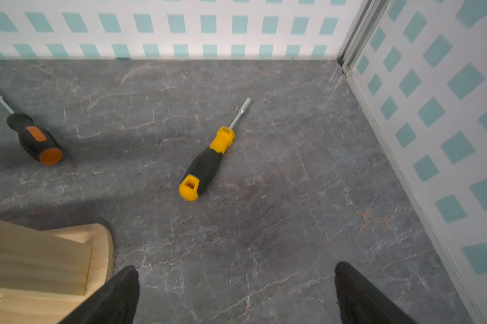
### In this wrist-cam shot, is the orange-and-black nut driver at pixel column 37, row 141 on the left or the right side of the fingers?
It's left for the orange-and-black nut driver at pixel column 37, row 141.

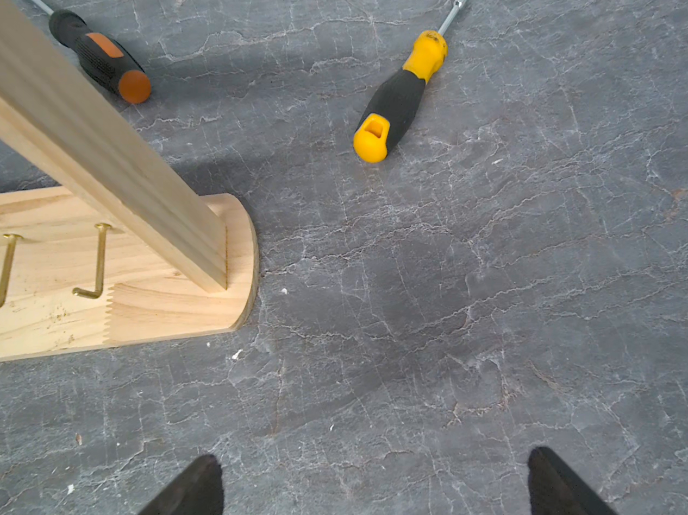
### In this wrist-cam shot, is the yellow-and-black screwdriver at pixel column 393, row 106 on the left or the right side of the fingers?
It's right for the yellow-and-black screwdriver at pixel column 393, row 106.

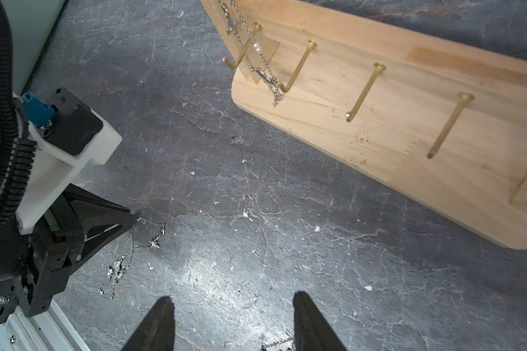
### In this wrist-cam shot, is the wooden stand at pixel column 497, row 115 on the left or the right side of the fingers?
It's right for the wooden stand at pixel column 497, row 115.

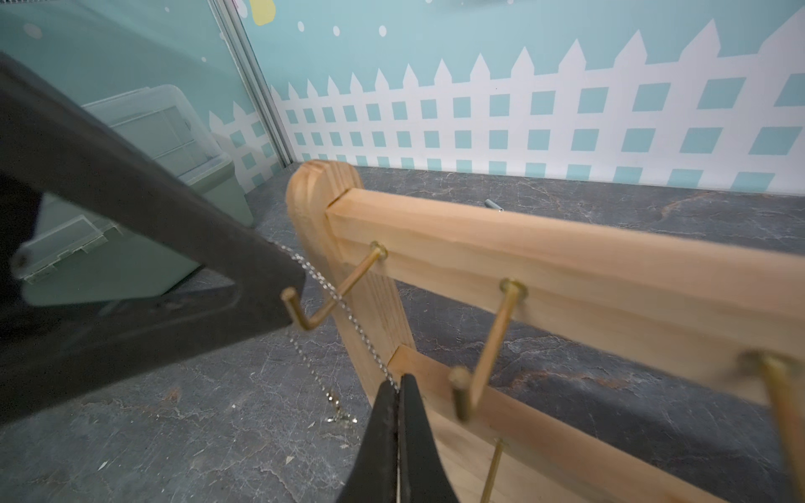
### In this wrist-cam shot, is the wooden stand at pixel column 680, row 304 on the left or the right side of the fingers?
It's right for the wooden stand at pixel column 680, row 304.

